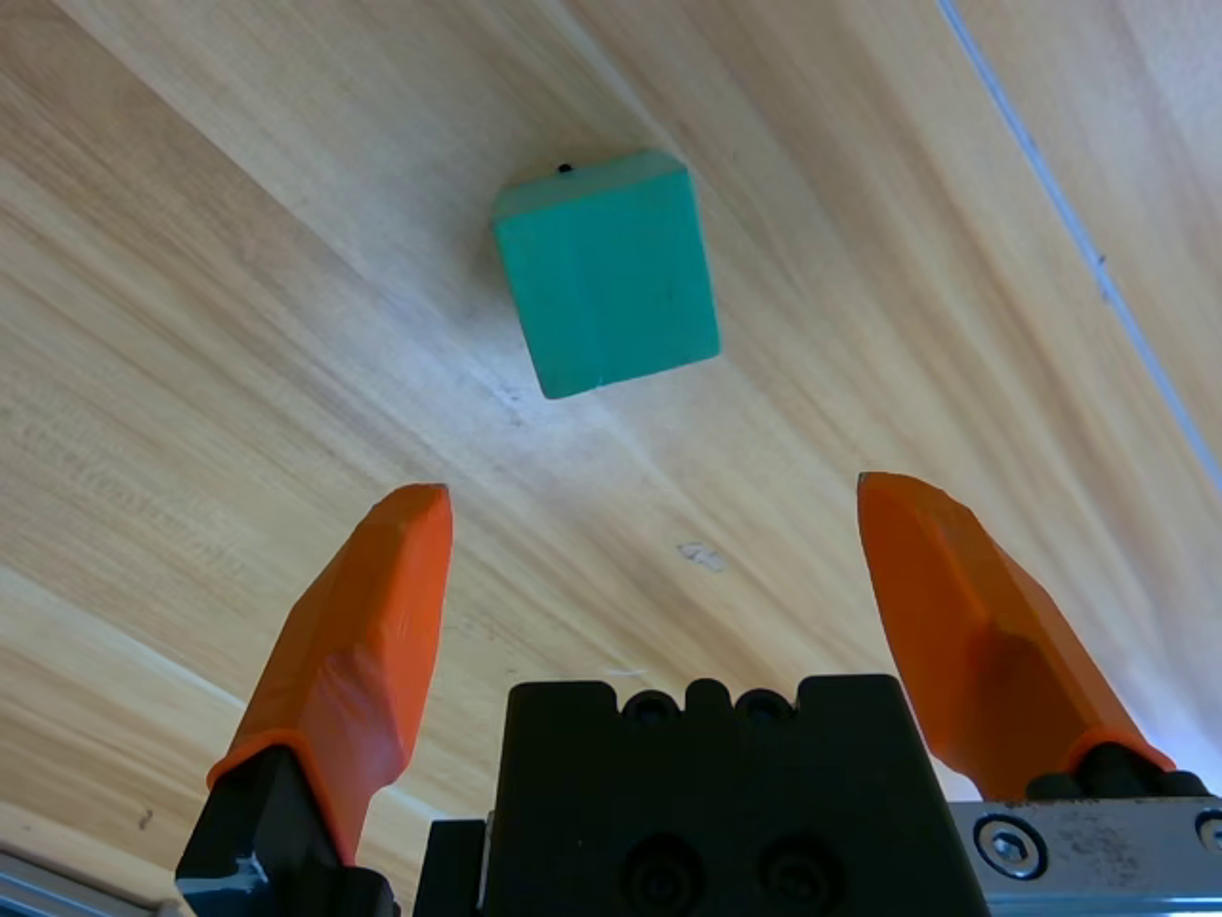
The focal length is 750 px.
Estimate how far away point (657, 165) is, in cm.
15.8
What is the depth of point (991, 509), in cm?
24.2
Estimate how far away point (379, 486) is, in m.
0.216
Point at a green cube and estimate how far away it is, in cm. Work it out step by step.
Pixel: (606, 274)
Edge pixels: (513, 295), (703, 245)
Apparent span = sqrt((703 - 513)**2 + (295 - 245)**2) = 196 px
Real span ~ 4.0 cm
Depth = focal length * real span / apparent span = 750 * 4.0 / 196 = 15.3 cm
